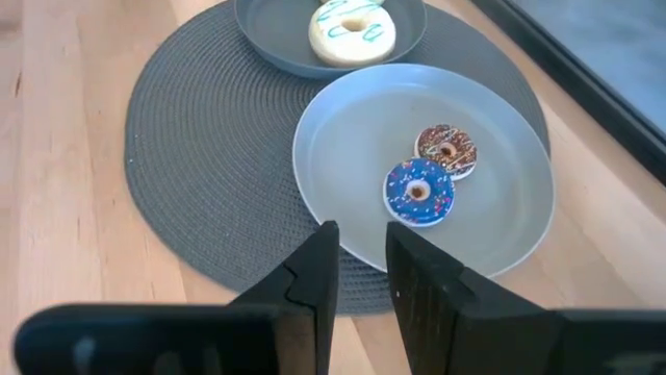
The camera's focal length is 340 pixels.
Compare the spot at (84, 82) with the spot at (482, 215): which one is closer to the camera? the spot at (482, 215)
What is the depth value of the spot at (160, 122)? Report lengths in cm. roughly 28.2 cm
How far is the spot at (199, 222) away from the spot at (338, 222)? Report lengths in cm. roughly 9.8 cm
